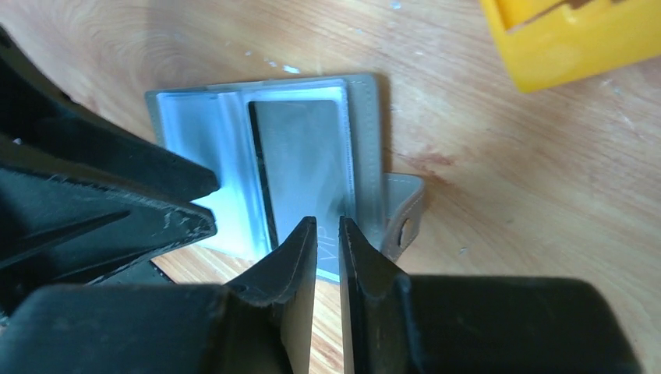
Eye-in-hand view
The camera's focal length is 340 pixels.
What distance separates the spot at <236, 34> from the camera? Measure in centimeters. Answer: 16.4 cm.
What depth does the camera see the spot at <239, 86> at? Measure in centimeters. Answer: 16.7 cm.
Work out how far the spot at <521, 208> is from the camera's viewpoint. Measure in centimeters. Answer: 12.1 cm.
Say the depth of the spot at <86, 128>. Measure in centimeters. Answer: 15.7 cm.
